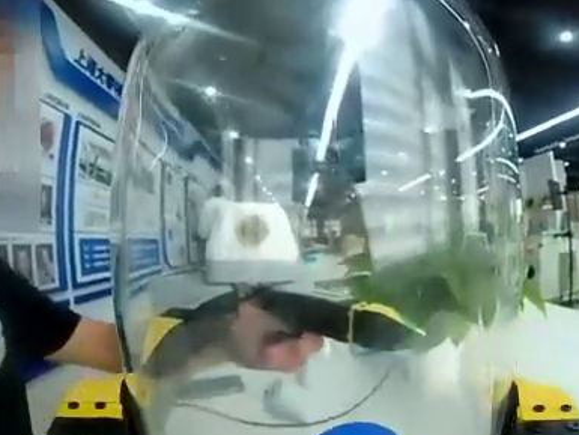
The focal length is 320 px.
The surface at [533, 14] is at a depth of 1.68 m.
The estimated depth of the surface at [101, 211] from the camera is 2.07 m.
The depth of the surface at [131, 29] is 2.29 m.
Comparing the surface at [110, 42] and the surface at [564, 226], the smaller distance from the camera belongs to the surface at [110, 42].
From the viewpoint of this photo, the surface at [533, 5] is 1.59 m away.
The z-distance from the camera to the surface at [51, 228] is 1.50 m.
